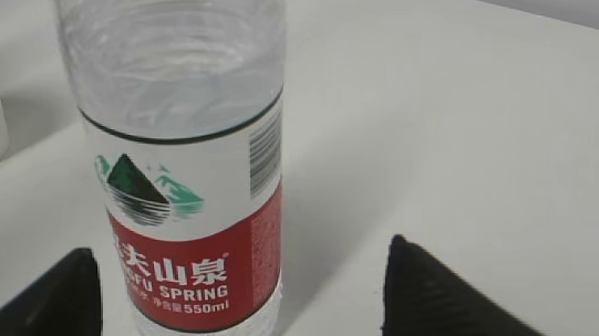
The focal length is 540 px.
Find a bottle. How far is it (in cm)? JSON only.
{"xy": [169, 8], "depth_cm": 13.5}
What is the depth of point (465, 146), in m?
0.337
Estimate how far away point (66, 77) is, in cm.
41.5
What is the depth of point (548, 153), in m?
0.329
